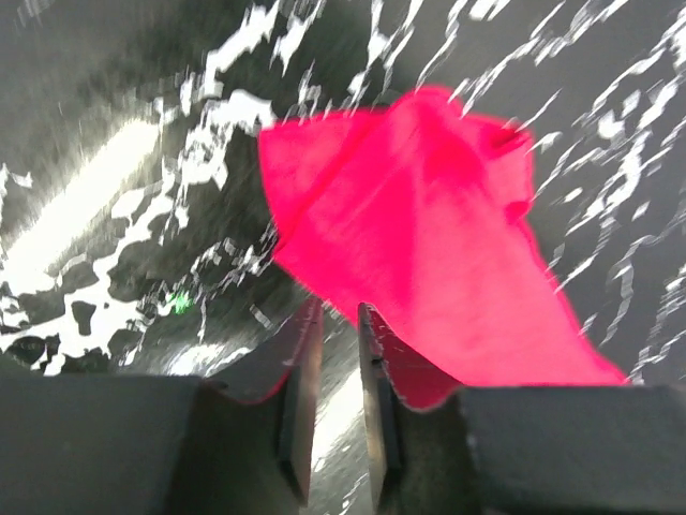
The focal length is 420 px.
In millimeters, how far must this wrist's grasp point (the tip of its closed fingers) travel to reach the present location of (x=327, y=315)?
73

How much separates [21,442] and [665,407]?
5.0cm

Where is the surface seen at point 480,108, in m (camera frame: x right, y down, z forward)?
(0.075, -0.084, 0.229)

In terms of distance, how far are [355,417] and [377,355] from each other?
155 millimetres

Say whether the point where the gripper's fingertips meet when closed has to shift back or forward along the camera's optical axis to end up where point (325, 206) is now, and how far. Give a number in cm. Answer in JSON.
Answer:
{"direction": "forward", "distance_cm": 5.5}

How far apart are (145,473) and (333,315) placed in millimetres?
193

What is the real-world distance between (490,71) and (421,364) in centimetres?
19.7

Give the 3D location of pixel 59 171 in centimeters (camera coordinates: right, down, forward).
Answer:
(-12.1, -3.8, 17.5)

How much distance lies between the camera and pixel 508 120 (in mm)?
236

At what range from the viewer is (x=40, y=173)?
173 mm

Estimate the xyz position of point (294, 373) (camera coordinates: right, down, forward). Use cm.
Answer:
(-1.0, 2.3, 8.5)

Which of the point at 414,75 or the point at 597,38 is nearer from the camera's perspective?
the point at 414,75

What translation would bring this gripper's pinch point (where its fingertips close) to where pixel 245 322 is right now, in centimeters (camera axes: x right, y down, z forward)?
(-4.7, 1.1, 6.0)

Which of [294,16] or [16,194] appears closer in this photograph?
[16,194]

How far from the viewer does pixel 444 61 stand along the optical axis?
219 millimetres

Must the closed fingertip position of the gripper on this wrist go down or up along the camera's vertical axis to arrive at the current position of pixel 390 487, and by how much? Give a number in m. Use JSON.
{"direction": "down", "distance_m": 0.019}

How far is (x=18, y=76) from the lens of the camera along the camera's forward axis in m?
0.166

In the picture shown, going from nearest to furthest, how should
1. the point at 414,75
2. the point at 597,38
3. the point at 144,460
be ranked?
1. the point at 144,460
2. the point at 414,75
3. the point at 597,38

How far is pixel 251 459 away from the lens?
0.180 feet

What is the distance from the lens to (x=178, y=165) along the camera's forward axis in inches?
7.41

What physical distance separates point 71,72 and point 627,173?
313 millimetres

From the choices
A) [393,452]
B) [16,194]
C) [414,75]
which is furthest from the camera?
[414,75]

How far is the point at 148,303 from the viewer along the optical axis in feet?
0.636

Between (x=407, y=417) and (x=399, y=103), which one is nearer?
(x=407, y=417)

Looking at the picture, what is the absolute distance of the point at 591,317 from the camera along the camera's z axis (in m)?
0.278

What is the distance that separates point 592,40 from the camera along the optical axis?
0.244m

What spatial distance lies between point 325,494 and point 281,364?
0.611 ft
